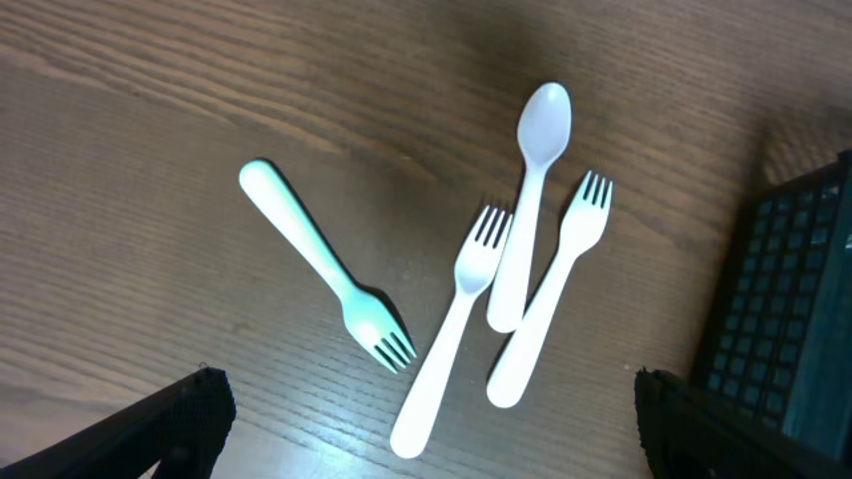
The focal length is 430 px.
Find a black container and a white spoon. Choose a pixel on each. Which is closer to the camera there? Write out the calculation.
Black container: at (774, 361), depth ~ 21.3 cm
White spoon: at (546, 117), depth ~ 27.1 cm
Depths: 21.3 < 27.1
Closer: black container
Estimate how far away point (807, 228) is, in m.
0.222
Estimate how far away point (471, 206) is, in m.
0.277
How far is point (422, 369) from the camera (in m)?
0.264
